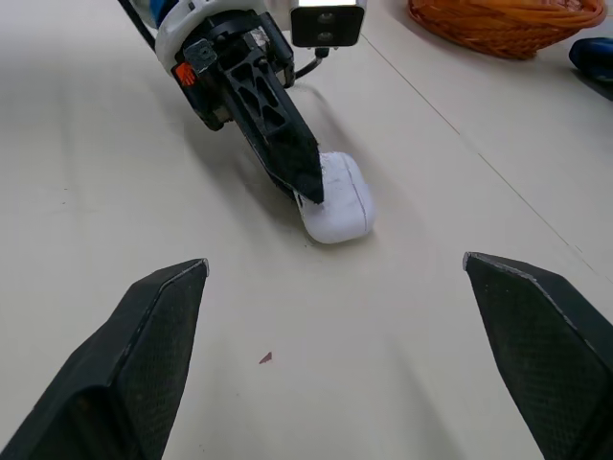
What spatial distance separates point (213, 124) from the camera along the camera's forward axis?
0.723 feet

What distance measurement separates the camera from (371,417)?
6.36 inches

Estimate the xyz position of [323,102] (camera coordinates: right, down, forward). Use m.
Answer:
(0.013, -0.114, 0.331)

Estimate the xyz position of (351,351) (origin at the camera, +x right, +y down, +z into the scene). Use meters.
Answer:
(0.021, 0.059, 0.181)

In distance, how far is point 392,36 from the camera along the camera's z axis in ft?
1.54

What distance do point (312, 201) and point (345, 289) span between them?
0.169 ft

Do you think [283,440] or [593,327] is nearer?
[593,327]

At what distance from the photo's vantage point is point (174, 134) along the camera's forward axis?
0.850 ft

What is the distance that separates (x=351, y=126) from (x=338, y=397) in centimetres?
22.2

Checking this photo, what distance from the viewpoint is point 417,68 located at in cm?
42.2

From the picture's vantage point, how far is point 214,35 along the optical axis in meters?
0.19

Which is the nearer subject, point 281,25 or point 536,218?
point 281,25

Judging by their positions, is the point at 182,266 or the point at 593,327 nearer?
the point at 593,327

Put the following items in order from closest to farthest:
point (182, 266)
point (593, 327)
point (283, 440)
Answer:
point (593, 327), point (182, 266), point (283, 440)

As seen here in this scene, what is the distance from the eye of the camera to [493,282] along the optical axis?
0.09m

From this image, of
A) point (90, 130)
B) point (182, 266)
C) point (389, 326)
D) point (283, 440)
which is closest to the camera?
point (182, 266)

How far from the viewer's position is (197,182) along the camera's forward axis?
0.23 m

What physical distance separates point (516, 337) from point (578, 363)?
18mm

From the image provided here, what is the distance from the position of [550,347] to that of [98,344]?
80 mm

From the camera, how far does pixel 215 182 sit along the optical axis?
23.9 cm

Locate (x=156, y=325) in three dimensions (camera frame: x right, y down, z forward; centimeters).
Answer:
(-2.8, 1.8, 6.9)

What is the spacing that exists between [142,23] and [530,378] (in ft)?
0.91
